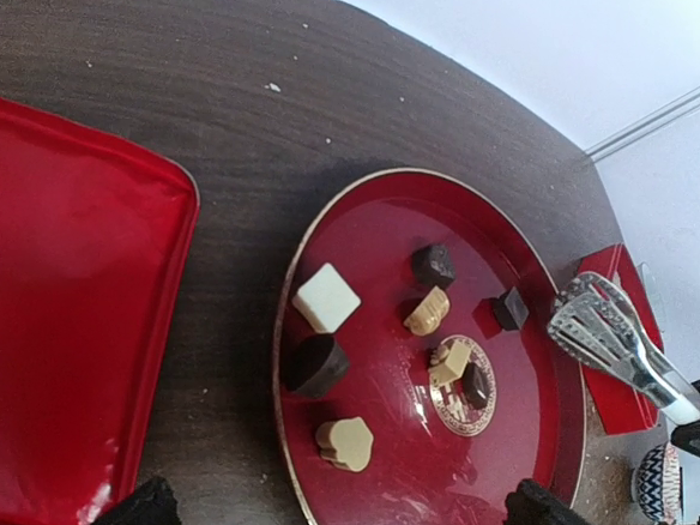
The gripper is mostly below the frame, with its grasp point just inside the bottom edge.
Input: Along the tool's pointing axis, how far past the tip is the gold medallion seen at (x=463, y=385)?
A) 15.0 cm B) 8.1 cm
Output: A)
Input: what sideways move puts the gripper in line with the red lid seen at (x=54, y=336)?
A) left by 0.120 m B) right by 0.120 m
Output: A)
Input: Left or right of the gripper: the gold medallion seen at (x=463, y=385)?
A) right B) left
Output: A)
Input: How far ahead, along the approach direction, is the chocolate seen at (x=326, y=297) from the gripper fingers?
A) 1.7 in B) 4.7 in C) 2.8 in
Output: B)
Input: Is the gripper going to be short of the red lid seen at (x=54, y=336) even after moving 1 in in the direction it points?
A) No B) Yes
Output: B)
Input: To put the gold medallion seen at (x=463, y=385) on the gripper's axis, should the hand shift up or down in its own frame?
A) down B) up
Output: A)
